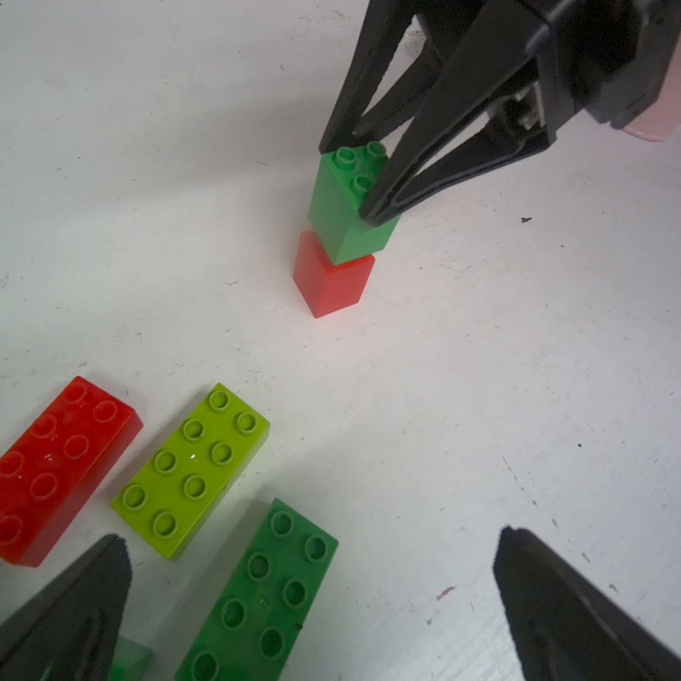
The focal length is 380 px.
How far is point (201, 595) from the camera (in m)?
0.16
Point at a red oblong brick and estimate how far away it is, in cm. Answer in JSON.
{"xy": [46, 473], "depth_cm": 14.7}
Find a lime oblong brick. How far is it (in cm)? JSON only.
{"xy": [193, 467], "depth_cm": 16.2}
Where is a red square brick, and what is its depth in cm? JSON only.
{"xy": [331, 278], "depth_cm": 20.4}
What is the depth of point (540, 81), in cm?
12.4
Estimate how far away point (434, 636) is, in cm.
16.3
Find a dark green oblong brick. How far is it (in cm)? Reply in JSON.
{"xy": [264, 595], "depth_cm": 14.4}
